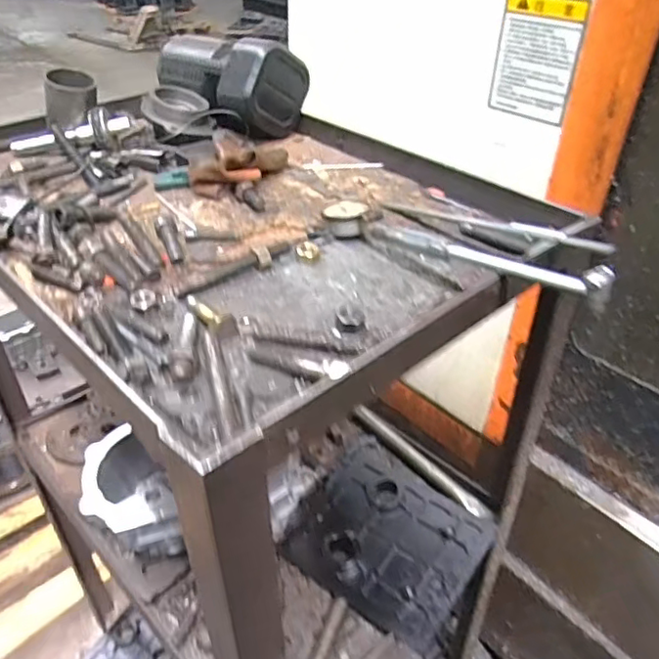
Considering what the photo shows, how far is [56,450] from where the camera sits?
3.283 ft

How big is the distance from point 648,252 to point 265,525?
63.0cm

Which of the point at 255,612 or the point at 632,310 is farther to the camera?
the point at 632,310

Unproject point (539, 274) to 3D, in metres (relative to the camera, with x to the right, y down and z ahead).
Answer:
(0.176, -0.046, 0.499)

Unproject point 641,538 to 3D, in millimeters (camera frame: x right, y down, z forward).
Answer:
(467, 312, 887)

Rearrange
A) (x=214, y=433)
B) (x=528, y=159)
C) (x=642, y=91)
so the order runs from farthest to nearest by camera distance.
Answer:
(x=528, y=159) → (x=642, y=91) → (x=214, y=433)

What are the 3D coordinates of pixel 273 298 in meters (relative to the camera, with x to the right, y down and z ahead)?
(-0.054, -0.030, 0.574)

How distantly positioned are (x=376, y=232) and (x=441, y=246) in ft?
0.28

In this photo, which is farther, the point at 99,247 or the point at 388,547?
the point at 388,547

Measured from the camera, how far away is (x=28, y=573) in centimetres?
138.6

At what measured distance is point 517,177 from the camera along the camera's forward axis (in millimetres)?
811

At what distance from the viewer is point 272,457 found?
1.335 feet

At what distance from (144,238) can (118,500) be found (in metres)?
0.37

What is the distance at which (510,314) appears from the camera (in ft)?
2.96

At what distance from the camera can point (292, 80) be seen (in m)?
0.83

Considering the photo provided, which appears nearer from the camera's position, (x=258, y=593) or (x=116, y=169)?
(x=258, y=593)

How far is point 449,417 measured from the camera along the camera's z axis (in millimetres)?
1084

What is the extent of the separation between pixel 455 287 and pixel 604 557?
0.62 metres

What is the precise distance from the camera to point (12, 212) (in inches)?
26.06

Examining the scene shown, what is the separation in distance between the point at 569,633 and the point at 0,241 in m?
1.06

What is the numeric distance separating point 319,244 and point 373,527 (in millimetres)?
437

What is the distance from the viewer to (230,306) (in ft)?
1.84

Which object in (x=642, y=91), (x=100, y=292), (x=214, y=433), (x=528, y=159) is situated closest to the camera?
(x=214, y=433)
